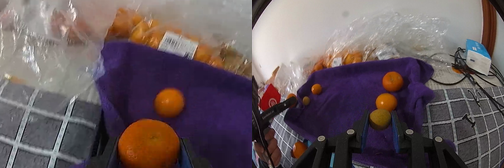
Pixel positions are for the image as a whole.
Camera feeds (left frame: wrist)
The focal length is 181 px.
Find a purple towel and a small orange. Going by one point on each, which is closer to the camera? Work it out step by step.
Purple towel: pixel (225, 98), depth ≈ 25.4 cm
Small orange: pixel (169, 102), depth ≈ 18.4 cm
Compare the depths: 18.4 < 25.4
Closer to the camera: small orange
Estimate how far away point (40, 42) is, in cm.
18.2
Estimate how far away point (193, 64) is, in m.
0.238
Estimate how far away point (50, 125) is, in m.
0.152
